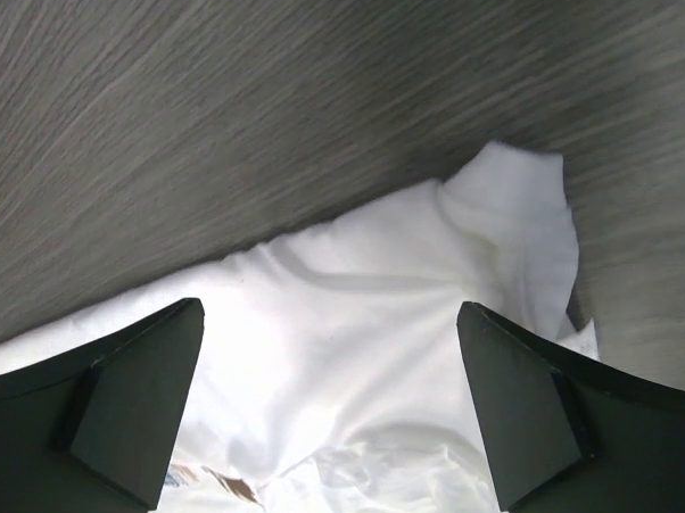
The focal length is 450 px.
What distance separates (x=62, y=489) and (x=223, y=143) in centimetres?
13.1

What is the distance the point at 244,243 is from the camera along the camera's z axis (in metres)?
0.20

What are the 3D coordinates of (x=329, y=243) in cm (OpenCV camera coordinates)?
(-0.5, -0.5, 17.8)

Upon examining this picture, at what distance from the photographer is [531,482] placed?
3.74 inches

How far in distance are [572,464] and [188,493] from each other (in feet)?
1.24

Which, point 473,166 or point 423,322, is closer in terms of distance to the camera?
point 473,166

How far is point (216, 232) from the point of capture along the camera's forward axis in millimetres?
202

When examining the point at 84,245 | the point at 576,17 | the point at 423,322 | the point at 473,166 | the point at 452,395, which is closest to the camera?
the point at 576,17

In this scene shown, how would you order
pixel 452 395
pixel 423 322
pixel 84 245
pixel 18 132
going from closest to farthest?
pixel 423 322, pixel 452 395, pixel 18 132, pixel 84 245

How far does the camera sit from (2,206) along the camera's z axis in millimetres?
268

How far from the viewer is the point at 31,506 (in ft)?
0.23

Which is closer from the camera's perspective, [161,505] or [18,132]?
[18,132]

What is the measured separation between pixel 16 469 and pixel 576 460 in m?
0.09

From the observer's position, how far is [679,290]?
13.3cm

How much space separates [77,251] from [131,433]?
7.79 inches

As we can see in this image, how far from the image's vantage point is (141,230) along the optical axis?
22.4 cm

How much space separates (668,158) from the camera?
0.387 feet

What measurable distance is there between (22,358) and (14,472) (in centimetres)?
35.5

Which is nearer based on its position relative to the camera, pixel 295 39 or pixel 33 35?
pixel 295 39

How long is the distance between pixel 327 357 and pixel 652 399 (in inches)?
5.92

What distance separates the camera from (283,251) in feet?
0.63

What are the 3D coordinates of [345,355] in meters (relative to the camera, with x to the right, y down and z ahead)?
(0.001, 0.044, 0.200)

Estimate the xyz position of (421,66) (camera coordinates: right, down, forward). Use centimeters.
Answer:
(2.3, -5.6, 13.2)
